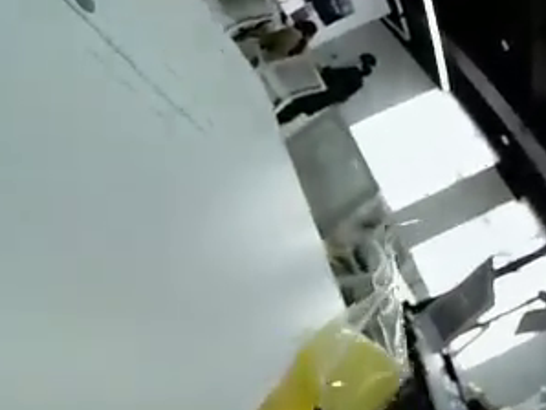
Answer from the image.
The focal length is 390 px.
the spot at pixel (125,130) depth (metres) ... 0.335
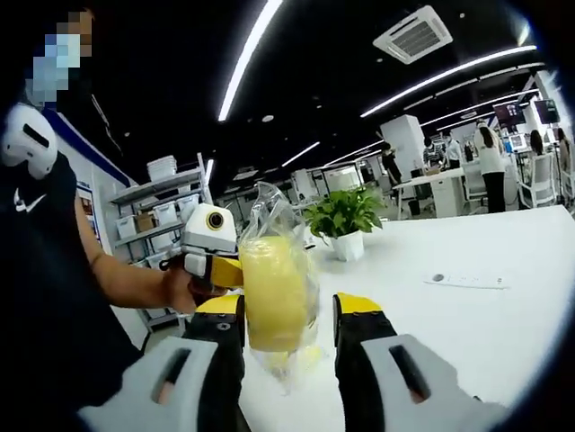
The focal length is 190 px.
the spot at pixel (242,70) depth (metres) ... 1.714
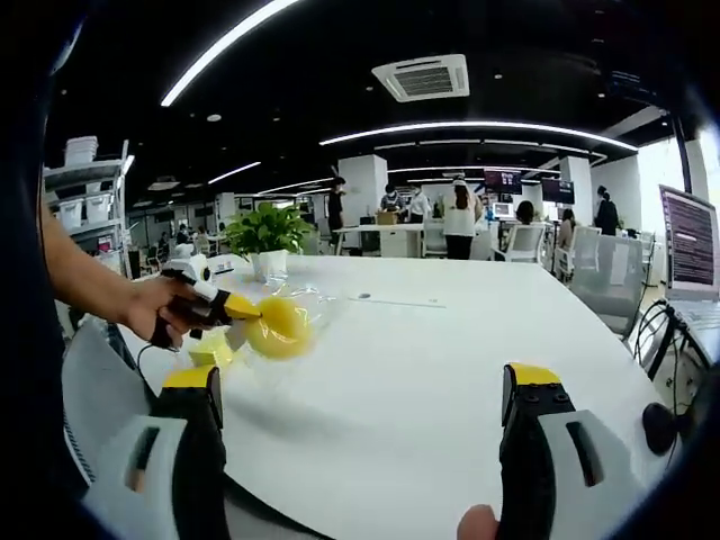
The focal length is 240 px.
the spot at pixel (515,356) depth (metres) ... 0.341
